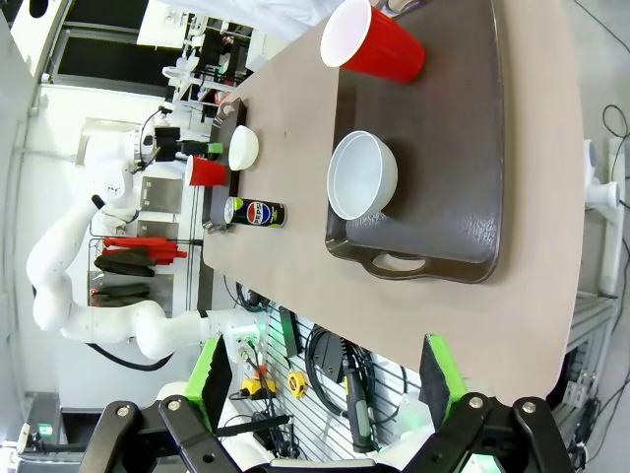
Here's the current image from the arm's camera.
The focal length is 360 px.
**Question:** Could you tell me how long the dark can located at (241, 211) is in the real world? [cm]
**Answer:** 12.1cm

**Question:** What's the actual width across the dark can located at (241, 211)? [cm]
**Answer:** 4.9cm

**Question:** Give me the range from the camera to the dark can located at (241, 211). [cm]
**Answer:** 66.4cm

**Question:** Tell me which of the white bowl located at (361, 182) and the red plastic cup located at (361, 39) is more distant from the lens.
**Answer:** the white bowl

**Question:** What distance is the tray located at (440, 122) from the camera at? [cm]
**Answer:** 39.0cm

